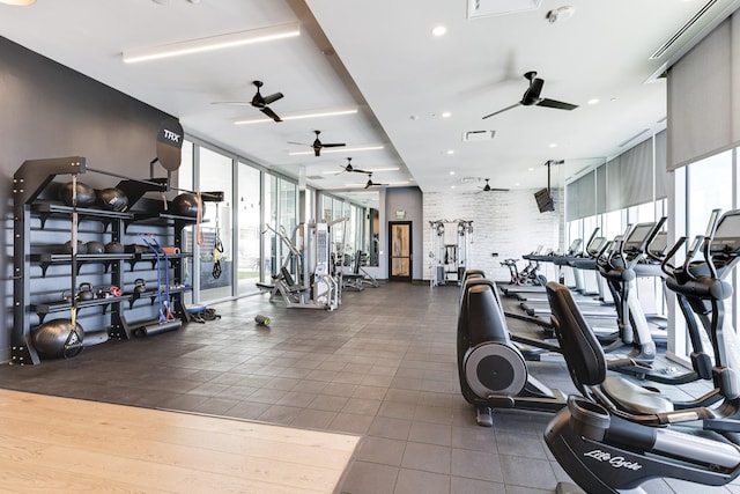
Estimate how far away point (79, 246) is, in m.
4.41
